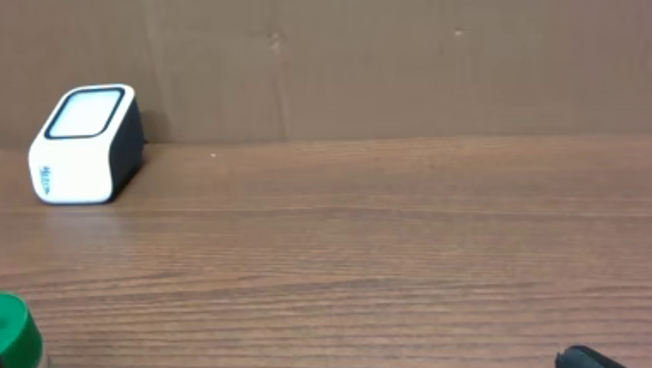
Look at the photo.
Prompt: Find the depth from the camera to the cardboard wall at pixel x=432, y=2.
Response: The range from the camera to the cardboard wall at pixel x=432, y=2 is 56.1 cm.

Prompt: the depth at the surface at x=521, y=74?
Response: The camera sees the surface at x=521, y=74 at a depth of 58.2 cm.

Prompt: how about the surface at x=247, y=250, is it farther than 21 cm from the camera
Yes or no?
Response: Yes

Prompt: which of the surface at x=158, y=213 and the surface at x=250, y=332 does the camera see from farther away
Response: Given the surface at x=158, y=213 and the surface at x=250, y=332, the farther one from the lens is the surface at x=158, y=213.

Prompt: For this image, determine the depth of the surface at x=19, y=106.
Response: The camera sees the surface at x=19, y=106 at a depth of 69.8 cm.

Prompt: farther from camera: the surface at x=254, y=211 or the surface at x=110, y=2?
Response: Of the surface at x=254, y=211 and the surface at x=110, y=2, the one farther from the camera is the surface at x=110, y=2.

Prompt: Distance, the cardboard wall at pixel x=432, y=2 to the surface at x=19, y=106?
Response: A string stretched from the cardboard wall at pixel x=432, y=2 to the surface at x=19, y=106 would measure 53.3 cm.

